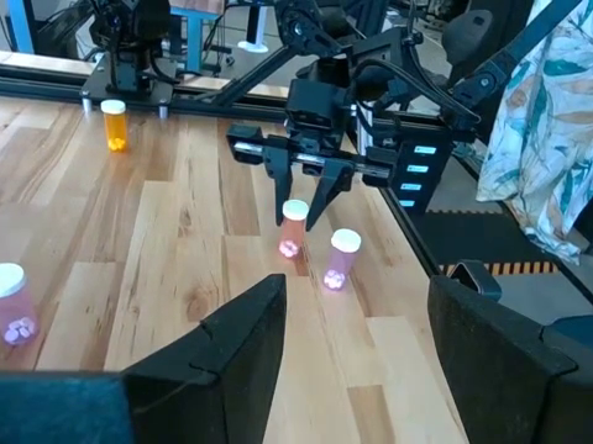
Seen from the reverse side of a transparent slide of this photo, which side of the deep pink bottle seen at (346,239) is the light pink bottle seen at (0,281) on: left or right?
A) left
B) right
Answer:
B) right
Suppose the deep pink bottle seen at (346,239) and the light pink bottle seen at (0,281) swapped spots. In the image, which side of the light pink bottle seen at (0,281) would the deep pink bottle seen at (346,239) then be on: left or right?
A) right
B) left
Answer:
B) left
